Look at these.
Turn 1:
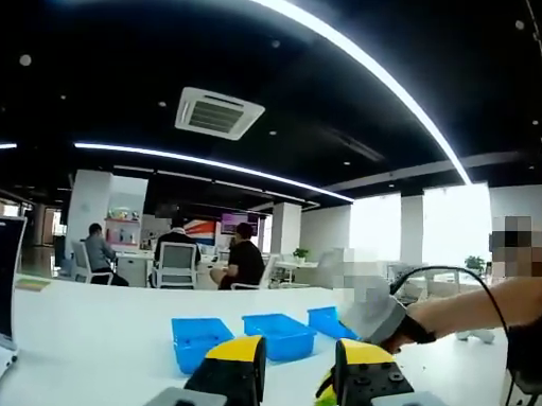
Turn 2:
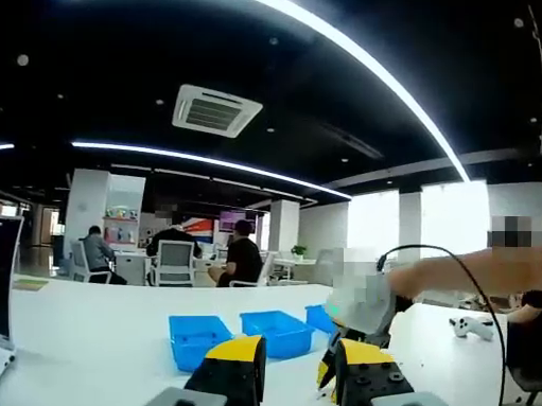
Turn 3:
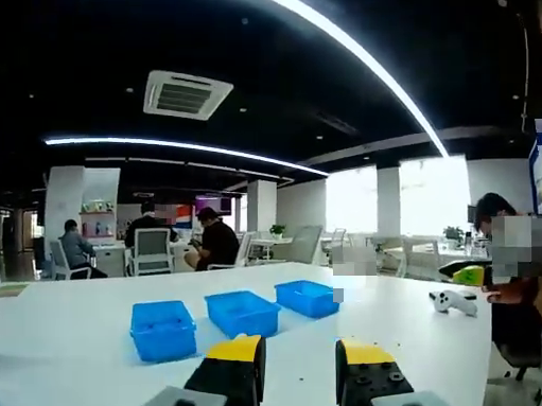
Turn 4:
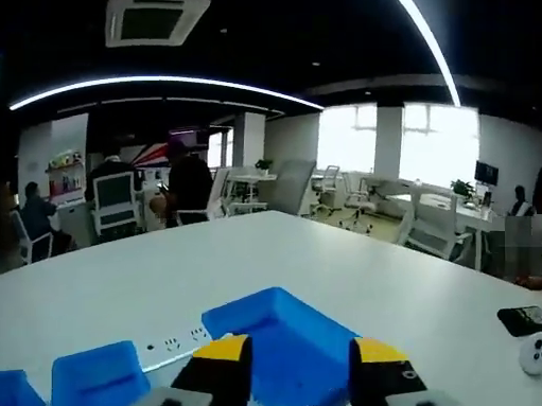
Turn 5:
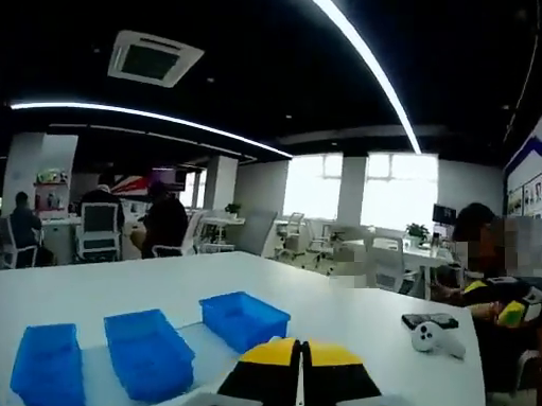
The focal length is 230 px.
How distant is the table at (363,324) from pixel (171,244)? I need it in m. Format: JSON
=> {"estimate_m": 1.97}
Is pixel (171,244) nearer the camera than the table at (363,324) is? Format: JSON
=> {"estimate": false}
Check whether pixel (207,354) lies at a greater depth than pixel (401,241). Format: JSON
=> {"estimate": false}
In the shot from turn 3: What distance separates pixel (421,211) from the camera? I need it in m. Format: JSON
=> {"estimate_m": 4.02}
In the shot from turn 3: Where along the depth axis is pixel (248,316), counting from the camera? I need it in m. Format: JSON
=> {"estimate_m": 0.39}
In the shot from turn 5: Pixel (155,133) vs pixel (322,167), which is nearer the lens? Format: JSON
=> {"estimate": "pixel (155,133)"}
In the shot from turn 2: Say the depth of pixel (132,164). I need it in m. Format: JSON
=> {"estimate_m": 4.30}
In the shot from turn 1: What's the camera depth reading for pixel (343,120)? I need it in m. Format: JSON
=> {"estimate_m": 2.80}
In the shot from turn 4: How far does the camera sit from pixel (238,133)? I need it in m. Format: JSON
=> {"estimate_m": 5.59}
